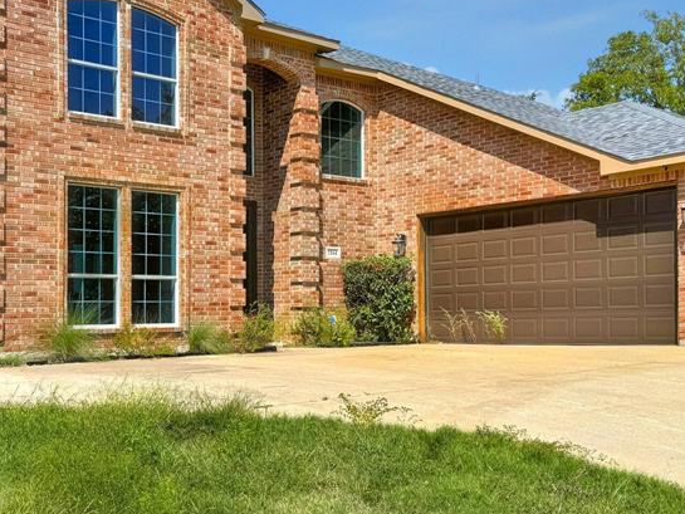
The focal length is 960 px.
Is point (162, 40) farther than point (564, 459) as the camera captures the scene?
Yes

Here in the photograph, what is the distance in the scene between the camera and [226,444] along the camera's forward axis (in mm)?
6707

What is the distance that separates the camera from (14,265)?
45.4ft

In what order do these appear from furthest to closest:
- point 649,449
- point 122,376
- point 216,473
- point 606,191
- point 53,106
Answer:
point 606,191 > point 53,106 > point 122,376 > point 649,449 > point 216,473

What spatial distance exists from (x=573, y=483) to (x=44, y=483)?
3.14 meters

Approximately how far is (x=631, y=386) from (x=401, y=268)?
32.7ft

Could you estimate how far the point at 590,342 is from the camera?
18.0 metres

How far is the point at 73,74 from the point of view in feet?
48.5

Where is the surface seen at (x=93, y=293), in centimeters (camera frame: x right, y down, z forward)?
(-393, 58, 1492)

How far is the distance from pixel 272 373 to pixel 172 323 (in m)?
4.65

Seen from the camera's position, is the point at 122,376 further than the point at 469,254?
No

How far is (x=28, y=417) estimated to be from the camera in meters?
7.36

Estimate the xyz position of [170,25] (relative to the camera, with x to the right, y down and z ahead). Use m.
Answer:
(-2.96, -3.98, 16.04)

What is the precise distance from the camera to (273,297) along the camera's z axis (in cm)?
1938

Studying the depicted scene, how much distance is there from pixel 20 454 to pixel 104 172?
30.7ft

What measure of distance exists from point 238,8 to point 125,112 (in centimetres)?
322

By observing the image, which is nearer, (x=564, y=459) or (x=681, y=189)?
(x=564, y=459)

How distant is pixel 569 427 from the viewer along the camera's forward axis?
8.04m

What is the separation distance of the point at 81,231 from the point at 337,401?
7.31m

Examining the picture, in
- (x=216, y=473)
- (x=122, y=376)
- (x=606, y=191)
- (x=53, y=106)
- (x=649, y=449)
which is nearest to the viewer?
(x=216, y=473)

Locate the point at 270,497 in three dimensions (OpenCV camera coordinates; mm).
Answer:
(-426, 1391, 5707)

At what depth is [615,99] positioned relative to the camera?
135 feet

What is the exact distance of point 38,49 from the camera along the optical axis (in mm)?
14230
